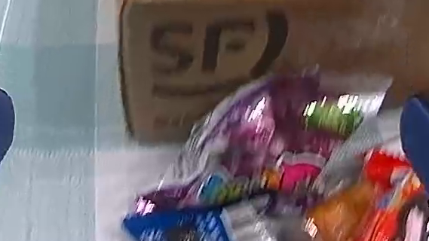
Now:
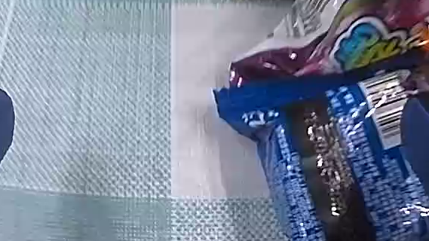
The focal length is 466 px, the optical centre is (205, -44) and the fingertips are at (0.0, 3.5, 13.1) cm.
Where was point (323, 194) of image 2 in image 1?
out of view
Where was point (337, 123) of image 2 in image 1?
out of view
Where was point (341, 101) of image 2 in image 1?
[206, 225]
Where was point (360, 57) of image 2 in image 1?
[216, 197]
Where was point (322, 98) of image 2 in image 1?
[193, 223]
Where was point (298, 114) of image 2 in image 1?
[178, 234]
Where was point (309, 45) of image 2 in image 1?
[187, 185]
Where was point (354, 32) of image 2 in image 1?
[210, 181]
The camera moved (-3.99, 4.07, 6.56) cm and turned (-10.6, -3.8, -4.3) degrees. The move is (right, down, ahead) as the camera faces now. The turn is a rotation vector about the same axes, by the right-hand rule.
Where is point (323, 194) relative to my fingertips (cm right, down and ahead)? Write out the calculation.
In image 1: out of view, so can't triangulate
Depth by eye ~ 12.9 cm
Right of the camera ~ 3.7 cm
Down from the camera ~ 7.5 cm
From the fingertips = (right, down, depth) - fingertips = (3.7, 7.5, 12.9) - (0.0, 3.5, 13.1) = (3.7, 4.0, -0.2) cm
Would closing now pinch that exact spot? no
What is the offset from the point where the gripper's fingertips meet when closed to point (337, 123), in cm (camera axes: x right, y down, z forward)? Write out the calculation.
In image 1: out of view, so can't triangulate
Depth by eye ~ 14.3 cm
Right of the camera ~ 4.4 cm
Down from the camera ~ 5.6 cm
From the fingertips = (right, down, depth) - fingertips = (4.4, 5.6, 14.3) - (0.0, 3.5, 13.1) = (4.4, 2.1, 1.2) cm
Would closing now pinch that exact spot? no
